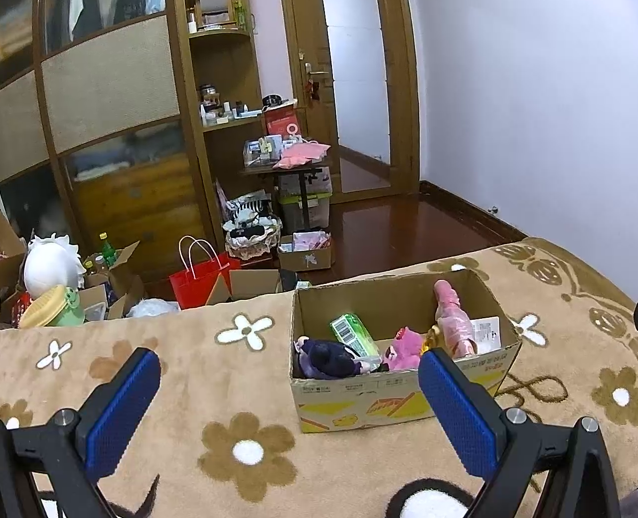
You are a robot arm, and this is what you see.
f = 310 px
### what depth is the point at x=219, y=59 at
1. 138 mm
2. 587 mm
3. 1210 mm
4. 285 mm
3.

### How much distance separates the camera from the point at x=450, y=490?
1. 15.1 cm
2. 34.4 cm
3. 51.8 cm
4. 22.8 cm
4.

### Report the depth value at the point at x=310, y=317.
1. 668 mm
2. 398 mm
2.

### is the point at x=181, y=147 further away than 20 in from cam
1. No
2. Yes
2.

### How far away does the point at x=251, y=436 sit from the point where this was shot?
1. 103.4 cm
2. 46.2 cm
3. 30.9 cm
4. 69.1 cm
3.

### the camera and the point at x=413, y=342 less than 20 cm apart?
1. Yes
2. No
2.

